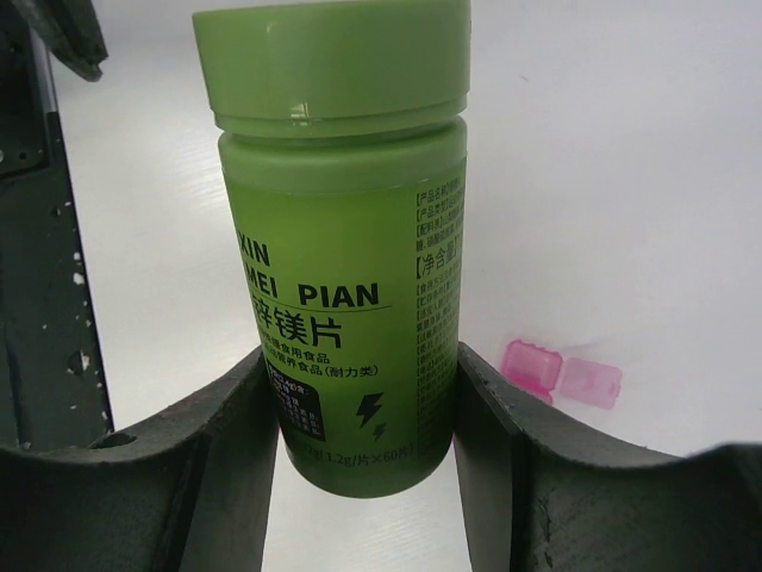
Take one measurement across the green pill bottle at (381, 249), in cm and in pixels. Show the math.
Actual size ≈ 4.4 cm
Edges: (239, 249), (461, 249)
Size in pixels = 461 − 239 = 222 px
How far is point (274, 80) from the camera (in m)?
0.067
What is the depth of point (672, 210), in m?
0.371
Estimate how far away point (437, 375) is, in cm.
10.7
